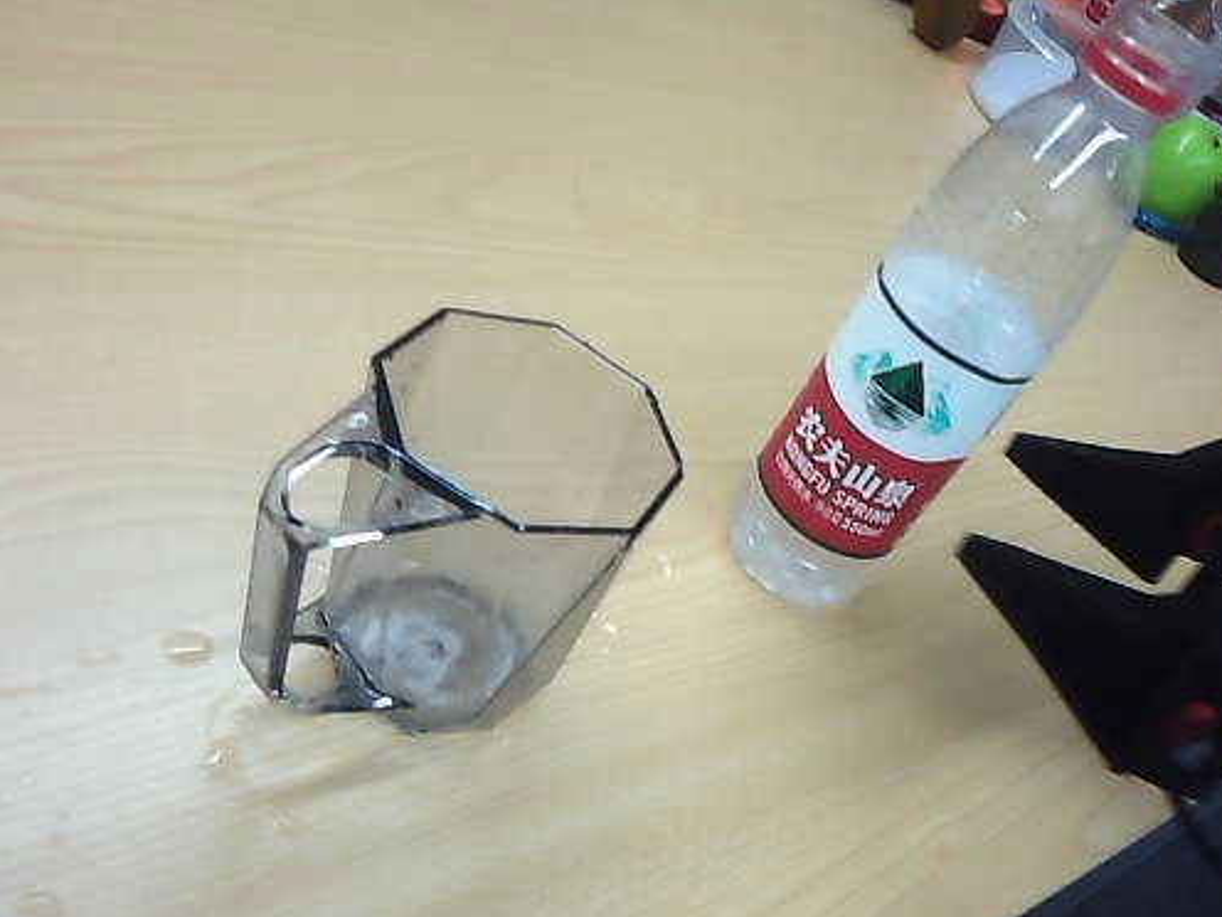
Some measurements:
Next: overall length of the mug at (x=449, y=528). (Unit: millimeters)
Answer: Maybe 129 millimeters.
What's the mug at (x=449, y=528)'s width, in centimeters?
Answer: The mug at (x=449, y=528): about 8.8 centimeters.
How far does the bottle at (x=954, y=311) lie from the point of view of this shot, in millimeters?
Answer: It's about 331 millimeters away.
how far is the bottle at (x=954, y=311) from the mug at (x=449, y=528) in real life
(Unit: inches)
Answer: approx 6.5 inches
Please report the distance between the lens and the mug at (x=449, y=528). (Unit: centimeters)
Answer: Maybe 25.9 centimeters.
